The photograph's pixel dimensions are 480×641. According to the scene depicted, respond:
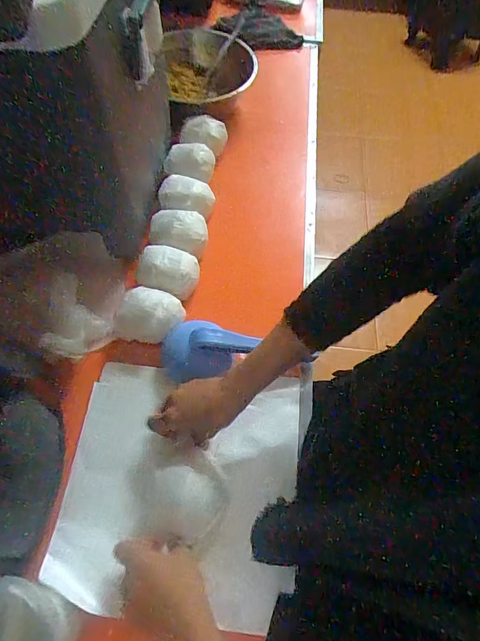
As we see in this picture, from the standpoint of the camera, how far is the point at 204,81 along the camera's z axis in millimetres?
827

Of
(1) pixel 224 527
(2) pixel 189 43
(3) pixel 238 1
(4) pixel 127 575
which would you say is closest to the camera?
(4) pixel 127 575

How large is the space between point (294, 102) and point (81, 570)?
3.019ft

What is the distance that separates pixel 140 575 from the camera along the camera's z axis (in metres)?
0.377

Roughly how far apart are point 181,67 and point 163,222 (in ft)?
1.387

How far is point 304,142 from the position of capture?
90.9cm

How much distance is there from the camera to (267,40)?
90.0 centimetres

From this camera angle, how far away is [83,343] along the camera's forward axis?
52.1cm

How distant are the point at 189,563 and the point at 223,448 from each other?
4.97 inches

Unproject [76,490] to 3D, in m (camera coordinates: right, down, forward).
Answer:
(-0.192, 0.199, 0.458)

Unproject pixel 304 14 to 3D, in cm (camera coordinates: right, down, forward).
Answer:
(16.0, -75.5, 96.3)

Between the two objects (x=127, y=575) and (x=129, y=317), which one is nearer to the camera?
(x=127, y=575)

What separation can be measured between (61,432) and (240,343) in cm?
24.9

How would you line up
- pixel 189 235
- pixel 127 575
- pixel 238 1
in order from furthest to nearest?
1. pixel 238 1
2. pixel 189 235
3. pixel 127 575

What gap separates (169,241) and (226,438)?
0.975 feet

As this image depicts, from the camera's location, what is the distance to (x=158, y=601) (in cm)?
37.0

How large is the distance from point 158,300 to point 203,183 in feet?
0.803

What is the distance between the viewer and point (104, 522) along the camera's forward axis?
1.440ft

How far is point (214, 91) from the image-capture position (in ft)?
2.768

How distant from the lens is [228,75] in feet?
2.700

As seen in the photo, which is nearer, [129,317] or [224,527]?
[224,527]

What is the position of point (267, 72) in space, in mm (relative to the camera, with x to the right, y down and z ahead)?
(60, -544, 855)

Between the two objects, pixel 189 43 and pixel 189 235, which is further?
pixel 189 43
